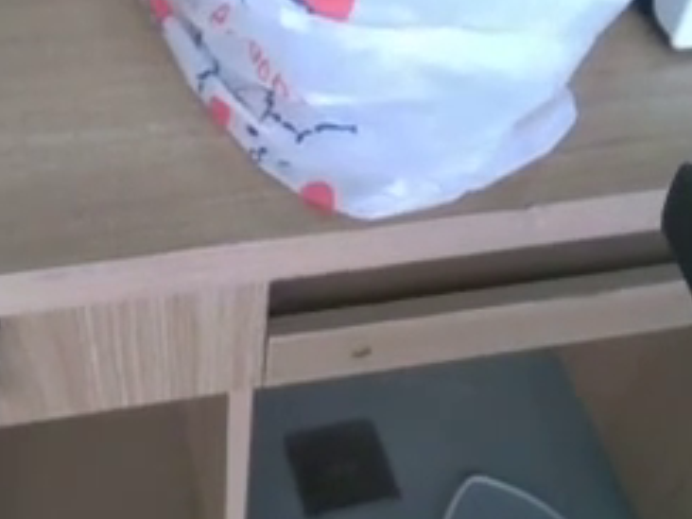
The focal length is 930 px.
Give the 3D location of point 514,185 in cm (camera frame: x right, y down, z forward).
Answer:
(7.9, -3.4, 46.3)

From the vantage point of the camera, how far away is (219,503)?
0.753m

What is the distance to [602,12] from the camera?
0.457 meters

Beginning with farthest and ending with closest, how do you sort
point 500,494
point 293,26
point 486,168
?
point 500,494
point 486,168
point 293,26

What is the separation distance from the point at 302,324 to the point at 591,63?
0.214 metres

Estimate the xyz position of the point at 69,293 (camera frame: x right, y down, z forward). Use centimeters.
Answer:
(-12.6, 1.7, 40.9)

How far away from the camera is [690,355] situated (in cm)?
99.2

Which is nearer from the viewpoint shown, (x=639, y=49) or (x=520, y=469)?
(x=639, y=49)

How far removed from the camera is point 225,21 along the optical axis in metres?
0.419

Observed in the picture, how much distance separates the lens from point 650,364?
3.457 feet

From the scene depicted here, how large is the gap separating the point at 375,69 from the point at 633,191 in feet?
0.514

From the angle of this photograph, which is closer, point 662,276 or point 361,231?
point 361,231

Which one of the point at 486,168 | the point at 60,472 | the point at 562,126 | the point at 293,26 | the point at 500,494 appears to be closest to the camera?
the point at 293,26

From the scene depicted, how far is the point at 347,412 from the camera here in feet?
3.814

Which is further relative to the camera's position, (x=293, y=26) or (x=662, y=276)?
(x=662, y=276)

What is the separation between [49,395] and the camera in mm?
490

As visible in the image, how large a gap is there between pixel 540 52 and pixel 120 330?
0.787ft

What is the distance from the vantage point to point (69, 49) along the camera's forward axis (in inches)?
19.34

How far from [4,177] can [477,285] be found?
0.278 m

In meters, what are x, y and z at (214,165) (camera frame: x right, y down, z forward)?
(-0.065, -0.044, 0.450)

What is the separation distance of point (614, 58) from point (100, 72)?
282mm

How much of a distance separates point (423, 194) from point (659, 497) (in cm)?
78.2

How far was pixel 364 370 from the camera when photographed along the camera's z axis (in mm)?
556
